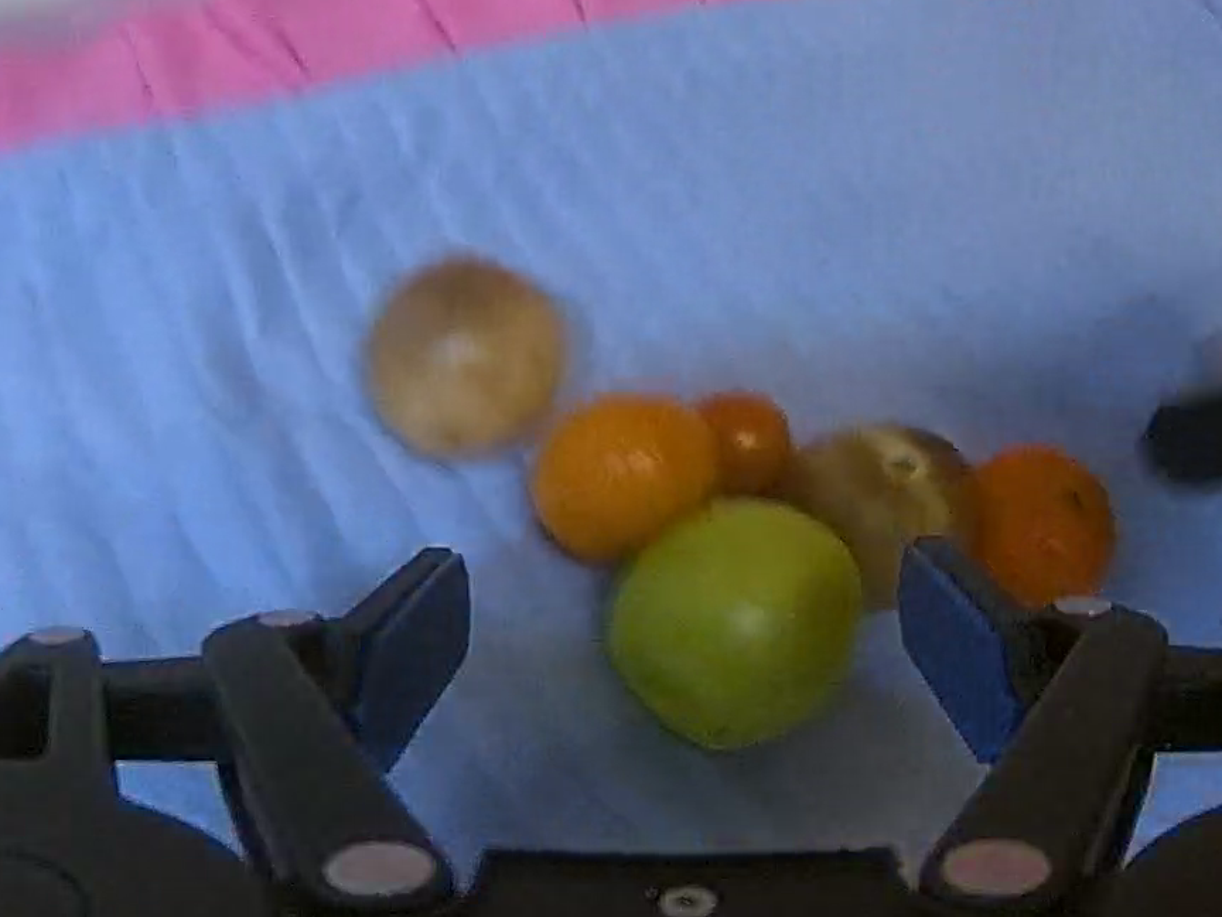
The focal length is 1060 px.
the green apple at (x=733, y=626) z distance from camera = 18.0 cm
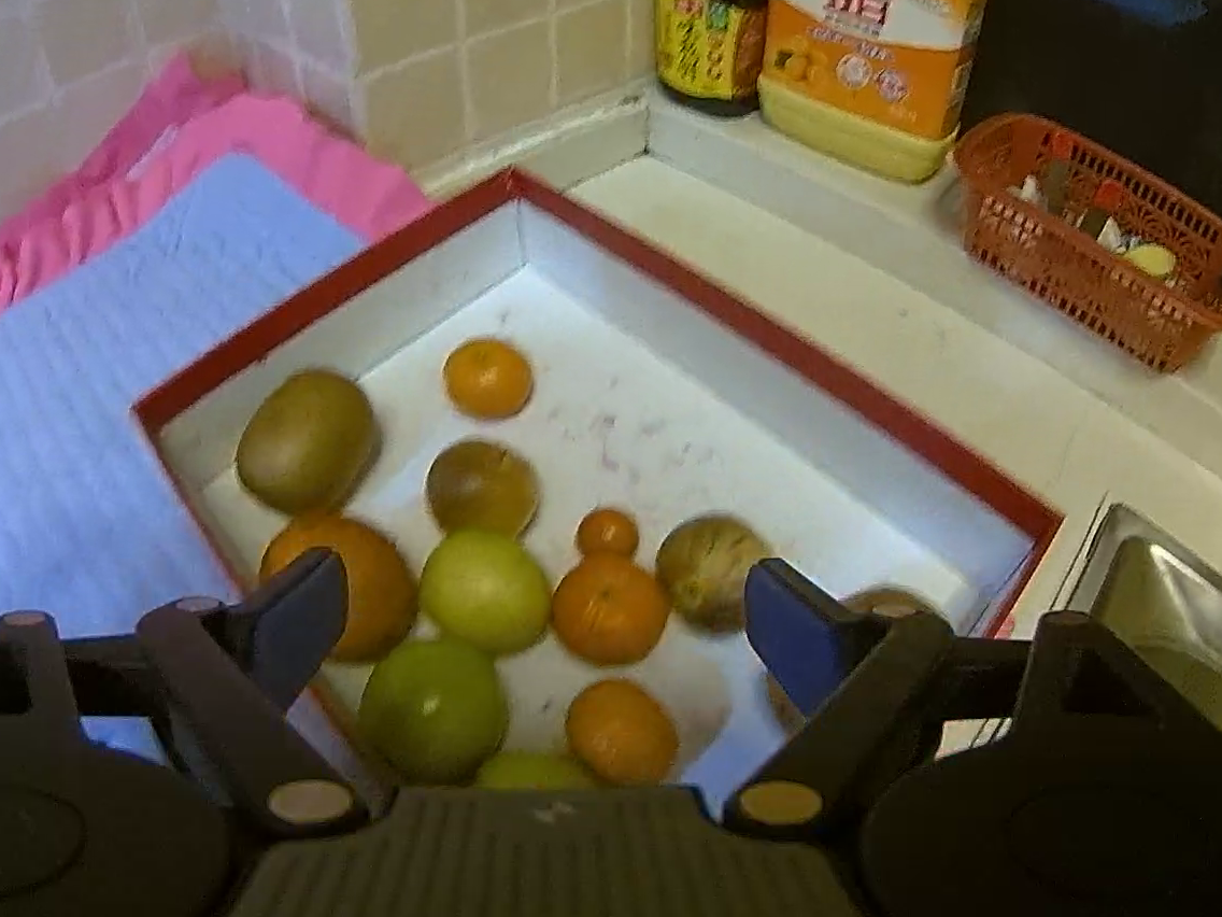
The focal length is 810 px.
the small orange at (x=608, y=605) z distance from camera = 28.0 cm
